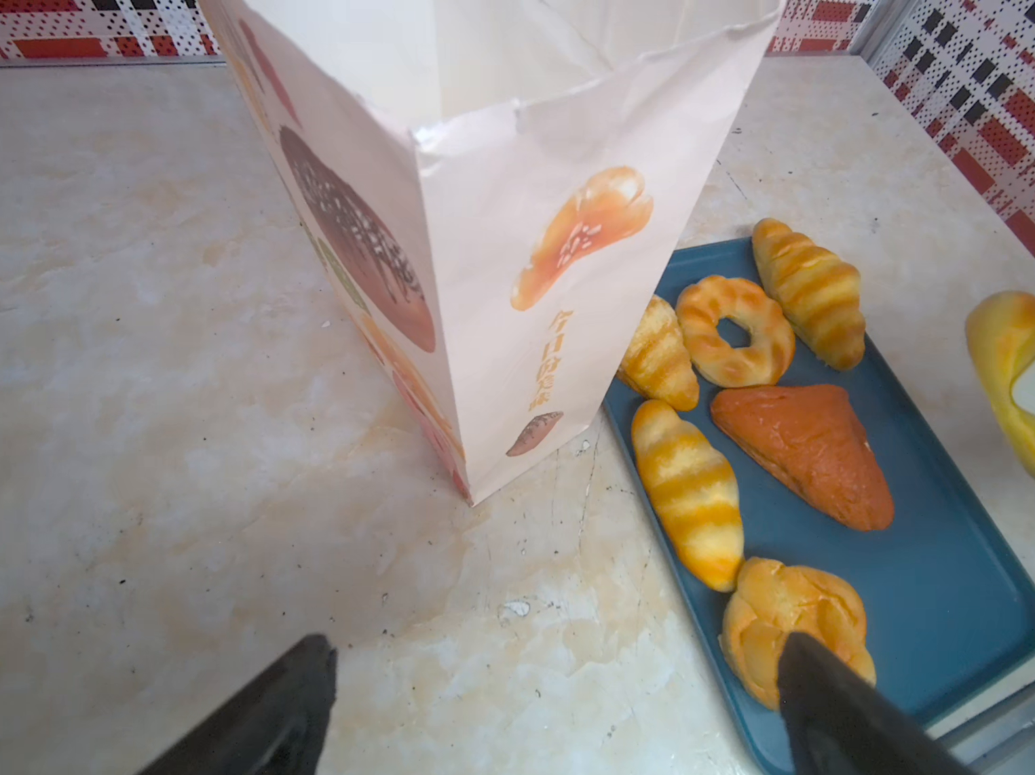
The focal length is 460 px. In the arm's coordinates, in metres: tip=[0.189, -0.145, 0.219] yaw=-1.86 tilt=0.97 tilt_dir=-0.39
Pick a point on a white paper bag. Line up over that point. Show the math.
White paper bag: pixel (493, 142)
Going straight down, the gripper lands at: (500, 667)
Error right in the image ≈ -0.019 m
Error up in the image ≈ 0.087 m
Image right, in the arm's axes = (cos(yaw), sin(yaw)) = (cos(-1.86), sin(-1.86)) = (-0.285, -0.958)
Image up, in the arm's axes = (-sin(yaw), cos(yaw)) = (0.958, -0.285)
Move = error right × image right + error up × image up = -0.019 × (-0.285, -0.958) + 0.087 × (0.958, -0.285) = (0.089, -0.007) m
New position = tip + move = (0.189, -0.145) + (0.089, -0.007) = (0.278, -0.152) m
Distance to move = √(0.089² + (-0.007)²) = 0.089 m
Lined up before moving (within 0.02 m)? 0.089 ≥ 0.02, so no
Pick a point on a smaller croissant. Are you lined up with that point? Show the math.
Smaller croissant: pixel (810, 281)
Going straight down, the gripper lands at: (500, 667)
Error right in the image ≈ 0.251 m
Error up in the image ≈ 0.274 m
Image right, in the arm's axes = (cos(yaw), sin(yaw)) = (cos(-1.86), sin(-1.86)) = (-0.285, -0.958)
Image up, in the arm's axes = (-sin(yaw), cos(yaw)) = (0.958, -0.285)
Move = error right × image right + error up × image up = 0.251 × (-0.285, -0.958) + 0.274 × (0.958, -0.285) = (0.191, -0.319) m
New position = tip + move = (0.189, -0.145) + (0.191, -0.319) = (0.380, -0.464) m
Distance to move = √(0.191² + (-0.319)²) = 0.372 m
Lined up (within 0.02 m)? 0.372 ≥ 0.02, so no
